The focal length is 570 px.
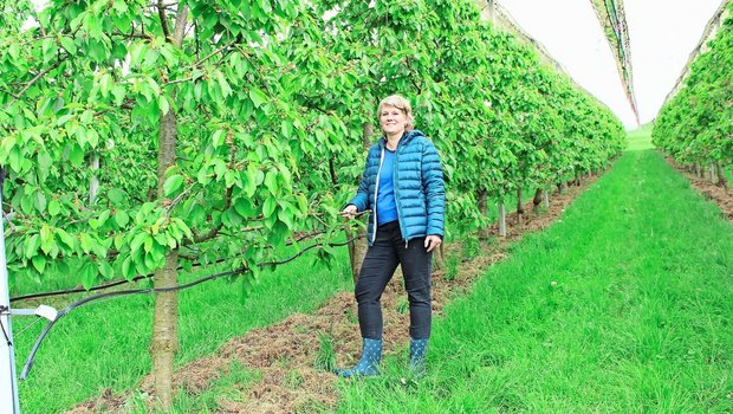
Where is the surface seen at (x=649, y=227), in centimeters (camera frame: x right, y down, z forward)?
(406, 30, 823)

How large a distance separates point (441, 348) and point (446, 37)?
8.94ft

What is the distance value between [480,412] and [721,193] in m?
12.3

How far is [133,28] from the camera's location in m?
2.84

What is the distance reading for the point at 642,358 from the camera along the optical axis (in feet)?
11.8

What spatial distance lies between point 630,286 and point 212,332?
3727mm

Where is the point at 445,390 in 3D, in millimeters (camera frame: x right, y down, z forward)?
(450, 1052, 3285)

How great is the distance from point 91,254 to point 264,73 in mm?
1227

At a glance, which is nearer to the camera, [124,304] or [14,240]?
[14,240]

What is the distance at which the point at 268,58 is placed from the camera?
2.83m

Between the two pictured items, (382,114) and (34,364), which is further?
(34,364)

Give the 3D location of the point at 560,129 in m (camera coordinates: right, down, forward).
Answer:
(3.32, -1.32, 9.79)

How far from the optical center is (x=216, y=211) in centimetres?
272

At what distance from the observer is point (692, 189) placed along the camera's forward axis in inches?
546

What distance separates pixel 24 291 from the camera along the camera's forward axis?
24.9 ft

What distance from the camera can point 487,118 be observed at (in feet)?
20.2

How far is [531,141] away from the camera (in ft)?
28.1

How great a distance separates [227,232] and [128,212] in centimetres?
61

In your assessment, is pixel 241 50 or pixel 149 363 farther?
pixel 149 363

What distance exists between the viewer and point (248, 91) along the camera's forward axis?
2727 millimetres

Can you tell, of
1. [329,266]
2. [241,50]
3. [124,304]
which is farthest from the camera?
[124,304]

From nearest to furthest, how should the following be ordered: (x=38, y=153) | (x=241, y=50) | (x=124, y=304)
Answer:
(x=38, y=153) → (x=241, y=50) → (x=124, y=304)

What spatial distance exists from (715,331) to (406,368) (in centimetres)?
215
